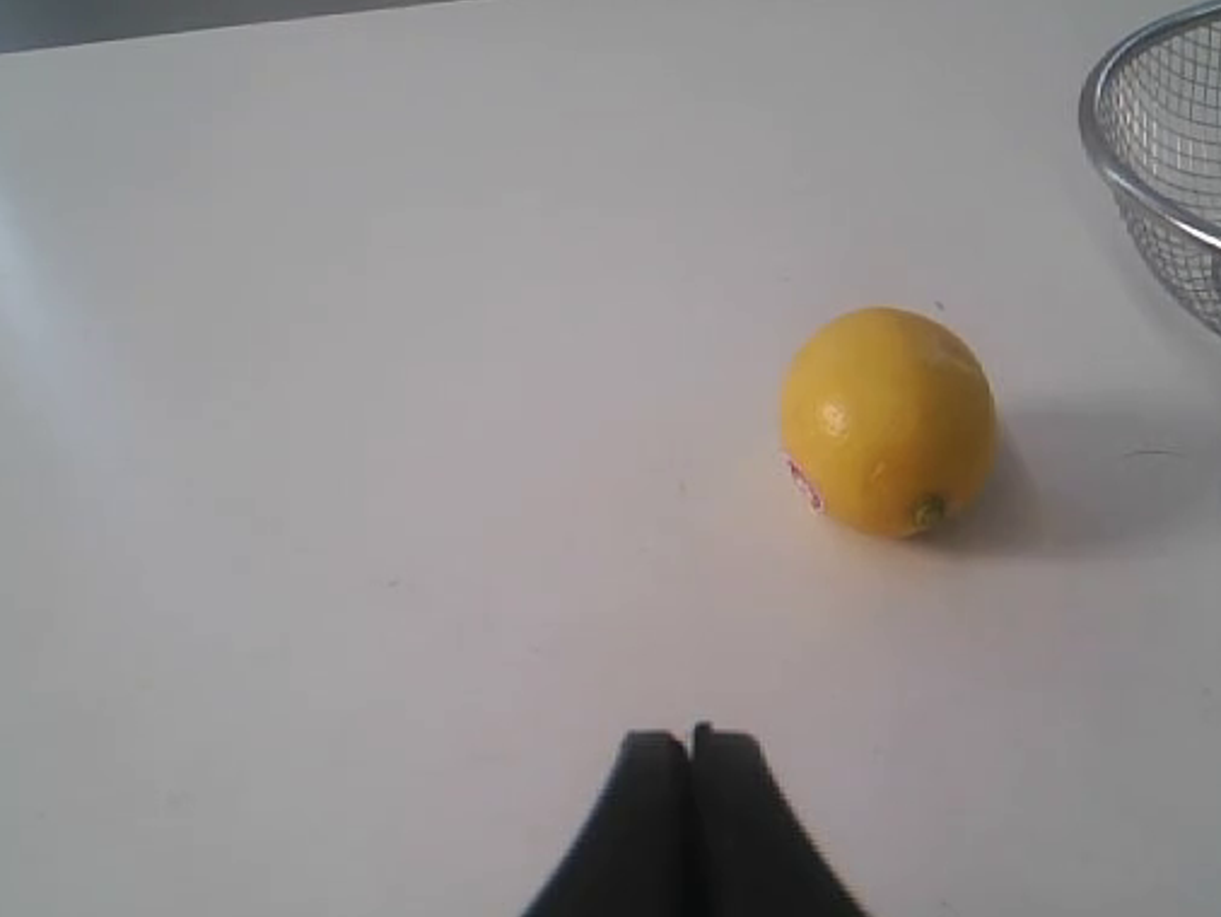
Operator: gripper aperture needed for the lemon? (in inches) A rough figure will do.
Robot: 2 in.
Operator: How far back from the lens is the lemon? (in inches) A rough figure will do.
Robot: 11 in.
